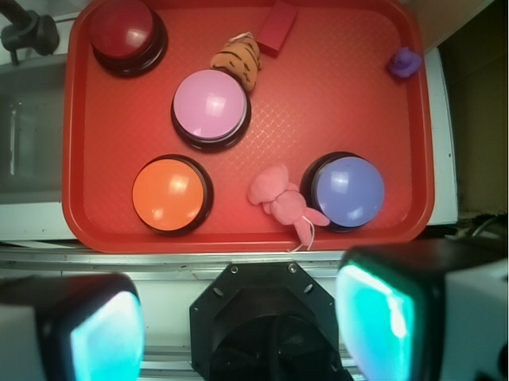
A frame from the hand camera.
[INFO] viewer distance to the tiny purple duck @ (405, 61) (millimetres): 278
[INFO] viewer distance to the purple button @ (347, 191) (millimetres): 260
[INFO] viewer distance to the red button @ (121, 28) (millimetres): 263
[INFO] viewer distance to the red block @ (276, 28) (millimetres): 292
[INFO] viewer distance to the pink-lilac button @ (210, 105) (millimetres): 262
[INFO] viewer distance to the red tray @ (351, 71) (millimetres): 301
